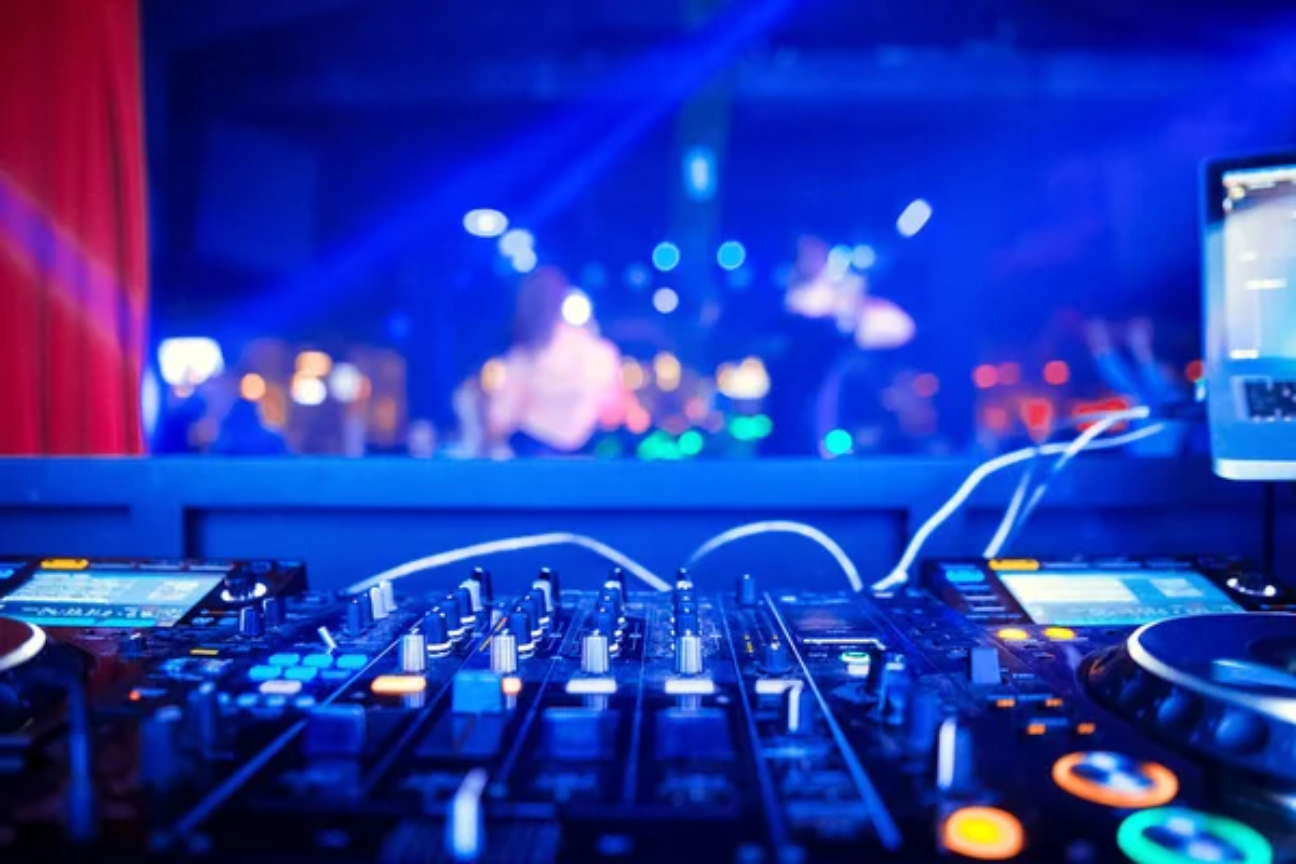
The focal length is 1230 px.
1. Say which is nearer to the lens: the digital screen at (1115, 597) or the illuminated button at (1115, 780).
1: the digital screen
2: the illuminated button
2
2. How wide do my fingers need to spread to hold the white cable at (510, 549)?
0.6 centimetres
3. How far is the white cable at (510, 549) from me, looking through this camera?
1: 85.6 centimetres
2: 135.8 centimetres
1
